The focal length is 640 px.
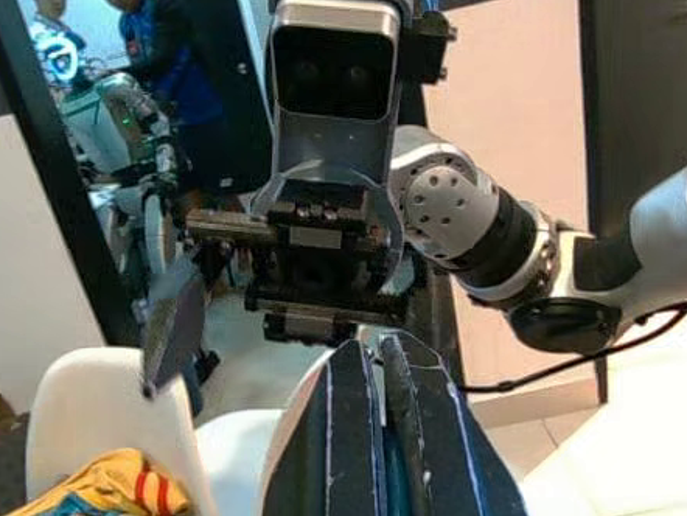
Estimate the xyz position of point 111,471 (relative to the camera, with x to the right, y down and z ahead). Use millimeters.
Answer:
(-307, 283, 826)

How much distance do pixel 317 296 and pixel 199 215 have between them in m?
0.05

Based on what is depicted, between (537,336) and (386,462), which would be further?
(537,336)

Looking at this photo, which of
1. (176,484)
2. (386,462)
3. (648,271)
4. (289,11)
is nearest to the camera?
(386,462)

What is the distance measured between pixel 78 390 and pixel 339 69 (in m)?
0.77

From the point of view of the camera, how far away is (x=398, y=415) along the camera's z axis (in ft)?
0.27

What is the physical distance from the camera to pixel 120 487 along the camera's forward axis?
805 millimetres

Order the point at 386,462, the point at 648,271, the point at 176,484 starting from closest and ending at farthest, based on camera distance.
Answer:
the point at 386,462
the point at 648,271
the point at 176,484

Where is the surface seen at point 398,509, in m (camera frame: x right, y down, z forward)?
(0.006, 0.029, 0.072)

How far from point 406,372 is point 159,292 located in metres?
0.15

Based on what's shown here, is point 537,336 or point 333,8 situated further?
point 537,336

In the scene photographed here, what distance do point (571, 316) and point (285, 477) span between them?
0.33 metres

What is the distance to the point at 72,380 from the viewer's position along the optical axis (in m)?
0.85

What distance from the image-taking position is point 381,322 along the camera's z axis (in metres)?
0.23

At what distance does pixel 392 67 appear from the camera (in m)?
0.20

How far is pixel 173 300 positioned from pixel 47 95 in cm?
100.2

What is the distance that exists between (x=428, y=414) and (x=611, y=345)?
35.6 centimetres

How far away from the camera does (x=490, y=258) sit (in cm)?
36.4

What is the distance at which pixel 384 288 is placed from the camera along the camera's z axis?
23.8cm

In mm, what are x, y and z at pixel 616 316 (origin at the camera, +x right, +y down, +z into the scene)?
(158, 34, 370)

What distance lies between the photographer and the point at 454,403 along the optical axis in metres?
0.08

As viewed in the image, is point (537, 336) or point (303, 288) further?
point (537, 336)

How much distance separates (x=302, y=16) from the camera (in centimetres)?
19.5
